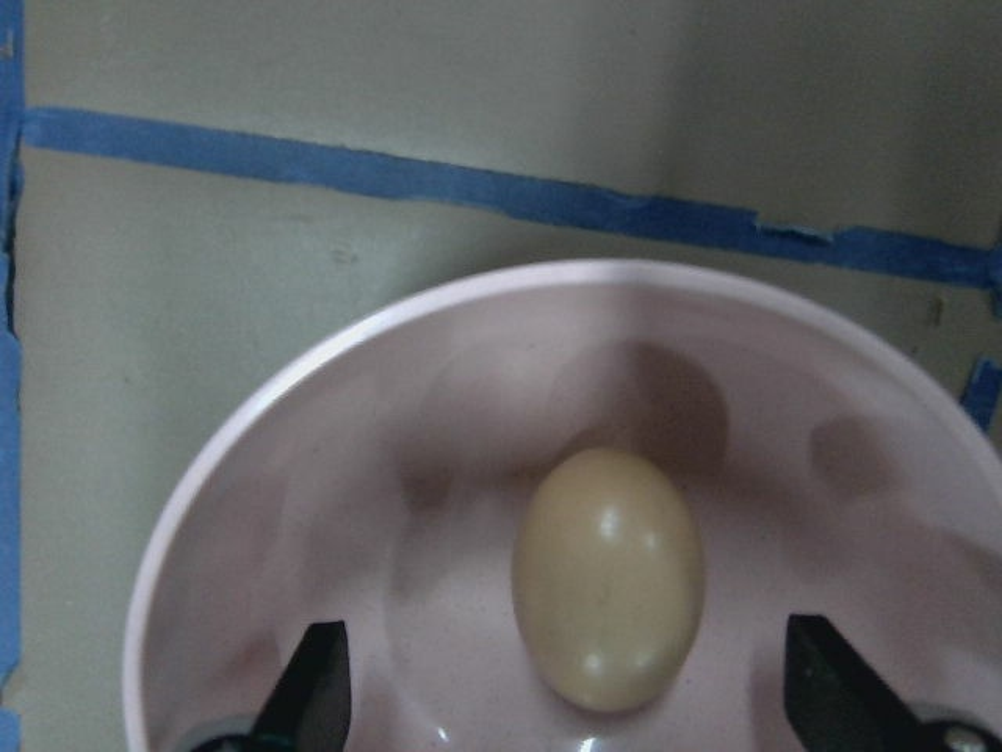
the egg at <609, 582> - width: 4 cm
estimated depth of the egg at <609, 582>: 15 cm
